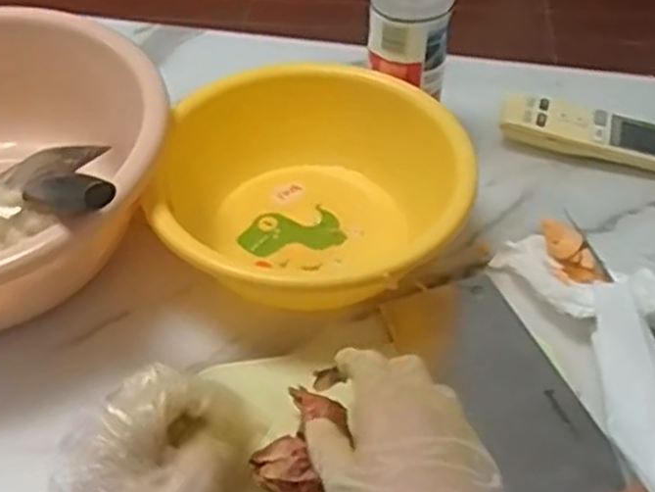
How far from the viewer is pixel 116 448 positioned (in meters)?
0.372

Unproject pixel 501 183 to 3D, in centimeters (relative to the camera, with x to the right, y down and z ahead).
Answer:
(13.8, -4.9, 61.8)

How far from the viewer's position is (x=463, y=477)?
0.335 metres

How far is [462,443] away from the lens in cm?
35.9

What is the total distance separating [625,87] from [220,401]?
0.488m

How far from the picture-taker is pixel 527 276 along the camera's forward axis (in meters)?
0.535

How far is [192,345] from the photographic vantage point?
1.709ft

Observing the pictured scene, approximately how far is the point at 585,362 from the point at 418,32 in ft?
0.847

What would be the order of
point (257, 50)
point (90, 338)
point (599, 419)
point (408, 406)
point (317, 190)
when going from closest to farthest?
point (408, 406) < point (599, 419) < point (90, 338) < point (317, 190) < point (257, 50)

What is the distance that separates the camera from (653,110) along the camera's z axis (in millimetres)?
682

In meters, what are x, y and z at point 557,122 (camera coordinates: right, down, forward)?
(0.185, -0.100, 0.629)

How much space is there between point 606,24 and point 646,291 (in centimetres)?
101.7

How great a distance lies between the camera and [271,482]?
16.30 inches

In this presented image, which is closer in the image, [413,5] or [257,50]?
[413,5]

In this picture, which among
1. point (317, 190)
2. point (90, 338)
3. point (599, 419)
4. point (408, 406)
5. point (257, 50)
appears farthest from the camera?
point (257, 50)

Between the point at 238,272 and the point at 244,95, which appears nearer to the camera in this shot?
the point at 238,272

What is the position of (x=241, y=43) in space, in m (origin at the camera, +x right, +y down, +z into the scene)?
(-0.084, -0.198, 0.749)

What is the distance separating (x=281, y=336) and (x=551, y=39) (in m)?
1.065

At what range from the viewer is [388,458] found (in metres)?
0.341

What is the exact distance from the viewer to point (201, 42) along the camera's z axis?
2.482ft

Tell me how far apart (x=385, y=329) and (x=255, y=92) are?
20.4 centimetres

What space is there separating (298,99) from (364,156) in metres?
0.067
